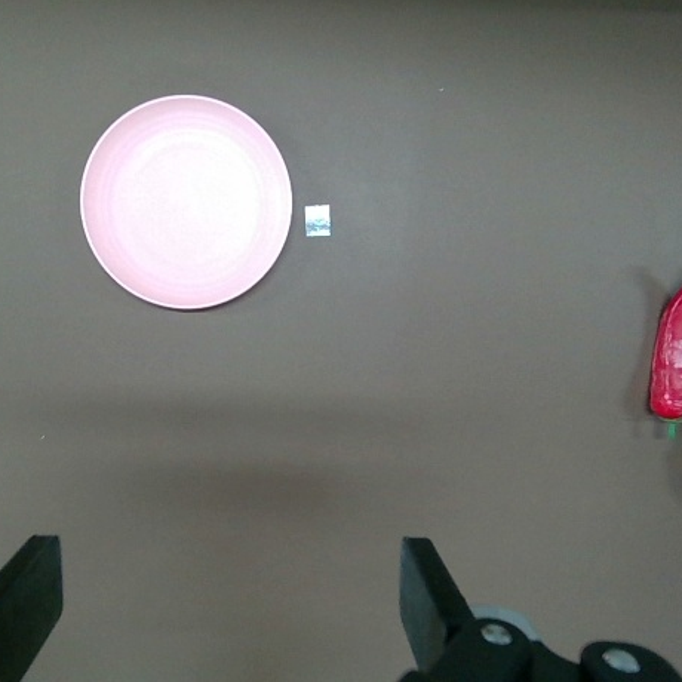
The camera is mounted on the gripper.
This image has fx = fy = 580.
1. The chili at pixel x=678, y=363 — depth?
It's about 55.9 centimeters away.
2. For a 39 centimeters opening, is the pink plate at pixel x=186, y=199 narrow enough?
yes
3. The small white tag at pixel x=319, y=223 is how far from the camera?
Roughly 56.3 centimeters from the viewpoint.
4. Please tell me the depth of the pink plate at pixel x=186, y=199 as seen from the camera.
I'd estimate 55.5 centimeters.
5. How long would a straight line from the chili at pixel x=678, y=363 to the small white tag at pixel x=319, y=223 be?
Looks like 37.9 centimeters.
